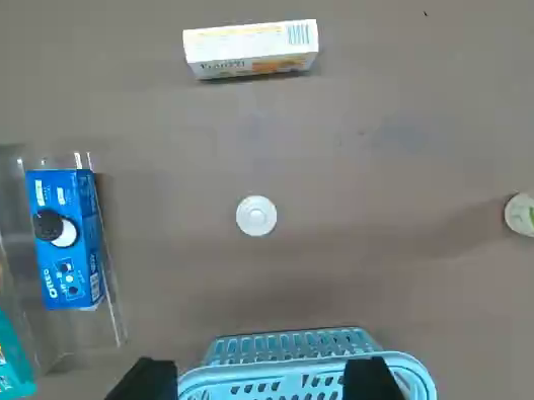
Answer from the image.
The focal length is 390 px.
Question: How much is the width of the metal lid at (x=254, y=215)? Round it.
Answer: 6cm, roughly.

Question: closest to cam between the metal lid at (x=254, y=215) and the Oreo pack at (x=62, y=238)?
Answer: The Oreo pack is nearer the lens.

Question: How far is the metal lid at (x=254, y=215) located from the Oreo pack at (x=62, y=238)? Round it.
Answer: Somewhere around 25cm.

